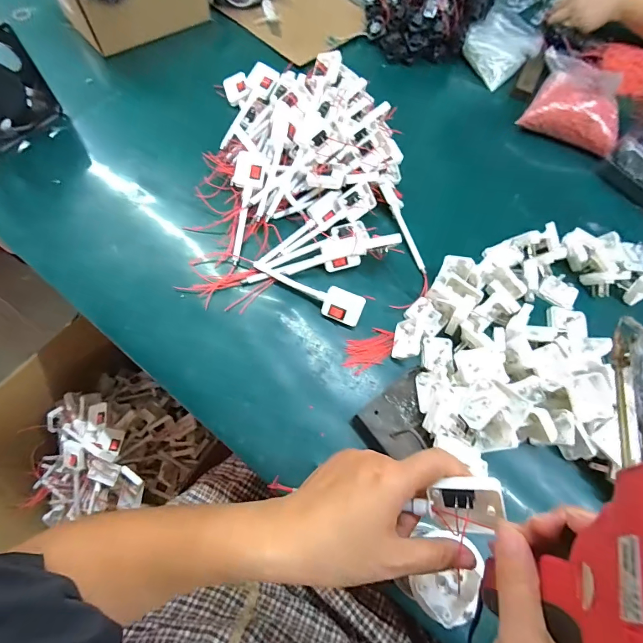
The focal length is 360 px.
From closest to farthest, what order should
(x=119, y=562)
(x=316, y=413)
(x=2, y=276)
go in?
(x=119, y=562), (x=316, y=413), (x=2, y=276)

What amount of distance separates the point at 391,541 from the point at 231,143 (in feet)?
1.726

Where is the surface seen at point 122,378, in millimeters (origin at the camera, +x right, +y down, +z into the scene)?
(-468, 133, 849)

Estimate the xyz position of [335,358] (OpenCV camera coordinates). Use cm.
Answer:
(1.7, 4.5, 43.9)

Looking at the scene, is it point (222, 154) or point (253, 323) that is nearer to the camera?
point (253, 323)

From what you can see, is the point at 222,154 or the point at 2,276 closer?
the point at 222,154

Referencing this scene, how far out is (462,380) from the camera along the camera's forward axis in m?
0.408

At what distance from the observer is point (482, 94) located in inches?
27.81

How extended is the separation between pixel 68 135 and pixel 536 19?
923 mm

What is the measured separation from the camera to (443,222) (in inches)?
34.02

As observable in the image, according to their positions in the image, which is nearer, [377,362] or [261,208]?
[377,362]

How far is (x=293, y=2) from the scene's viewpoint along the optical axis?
71.5cm

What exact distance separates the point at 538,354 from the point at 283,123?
1.442ft

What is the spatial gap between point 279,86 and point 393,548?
23.28 inches

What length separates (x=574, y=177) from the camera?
0.630m

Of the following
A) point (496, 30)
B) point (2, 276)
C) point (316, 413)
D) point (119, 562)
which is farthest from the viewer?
point (2, 276)

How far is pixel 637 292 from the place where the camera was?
0.496 metres

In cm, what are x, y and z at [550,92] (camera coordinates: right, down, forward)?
(38.1, -38.1, 60.2)

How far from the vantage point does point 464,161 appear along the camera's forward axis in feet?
2.561

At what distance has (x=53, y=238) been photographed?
473 mm

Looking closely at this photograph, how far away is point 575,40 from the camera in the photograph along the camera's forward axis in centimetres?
65.9

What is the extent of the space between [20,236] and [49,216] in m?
0.045

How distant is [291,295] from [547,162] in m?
0.556
